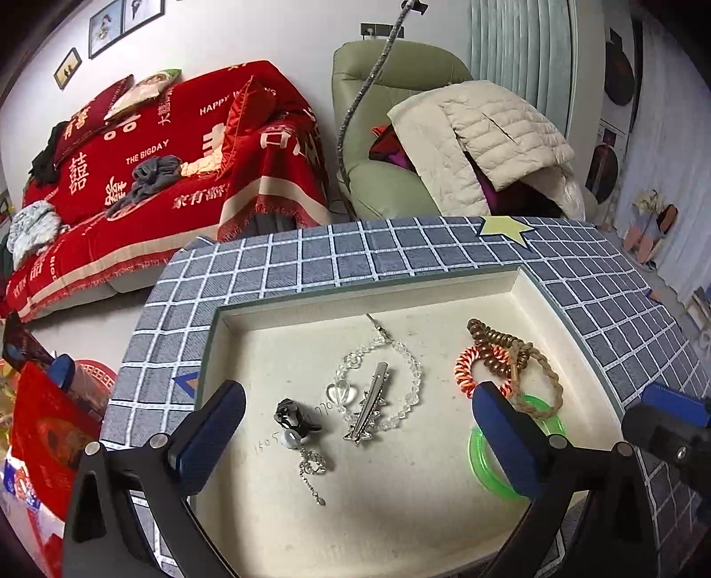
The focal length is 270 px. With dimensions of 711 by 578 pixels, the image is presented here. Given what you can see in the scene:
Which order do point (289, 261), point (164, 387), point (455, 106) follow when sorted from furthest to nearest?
point (455, 106) > point (289, 261) > point (164, 387)

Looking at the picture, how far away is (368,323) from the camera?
23.5 cm

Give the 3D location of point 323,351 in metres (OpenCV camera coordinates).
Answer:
(-0.028, 0.038, 0.216)

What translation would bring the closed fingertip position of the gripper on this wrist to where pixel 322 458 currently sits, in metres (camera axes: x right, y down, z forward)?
(-0.023, 0.064, 0.024)

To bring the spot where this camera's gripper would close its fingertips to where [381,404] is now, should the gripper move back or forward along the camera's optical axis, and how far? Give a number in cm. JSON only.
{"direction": "forward", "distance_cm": 5.1}

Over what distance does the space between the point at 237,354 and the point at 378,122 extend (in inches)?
40.83

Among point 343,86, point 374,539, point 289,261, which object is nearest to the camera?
point 374,539

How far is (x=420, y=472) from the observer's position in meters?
0.146

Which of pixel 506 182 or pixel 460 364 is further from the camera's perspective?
pixel 506 182

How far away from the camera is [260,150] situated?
66.2 cm

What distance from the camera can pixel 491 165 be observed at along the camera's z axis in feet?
1.645

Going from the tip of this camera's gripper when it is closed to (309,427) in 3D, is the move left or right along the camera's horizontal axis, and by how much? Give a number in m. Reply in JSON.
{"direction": "left", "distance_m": 0.031}

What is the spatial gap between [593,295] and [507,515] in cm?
29.2

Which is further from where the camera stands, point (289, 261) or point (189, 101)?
point (189, 101)

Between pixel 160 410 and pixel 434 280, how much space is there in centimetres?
26.5

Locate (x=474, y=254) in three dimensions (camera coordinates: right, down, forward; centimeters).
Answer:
(14.3, -6.2, 31.4)

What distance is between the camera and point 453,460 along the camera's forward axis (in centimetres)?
15.0

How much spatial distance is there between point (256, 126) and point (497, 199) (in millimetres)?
852

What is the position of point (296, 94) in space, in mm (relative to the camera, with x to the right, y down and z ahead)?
(-321, -1074, 1080)

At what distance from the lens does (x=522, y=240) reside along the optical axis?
0.340 meters

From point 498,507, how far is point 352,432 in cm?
11.2

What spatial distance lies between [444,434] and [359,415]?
59 millimetres

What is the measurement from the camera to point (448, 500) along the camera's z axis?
131 millimetres

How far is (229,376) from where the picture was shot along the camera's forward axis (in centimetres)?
19.8

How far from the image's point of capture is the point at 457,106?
53.6 centimetres

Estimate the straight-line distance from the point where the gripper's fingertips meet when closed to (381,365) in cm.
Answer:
6.5
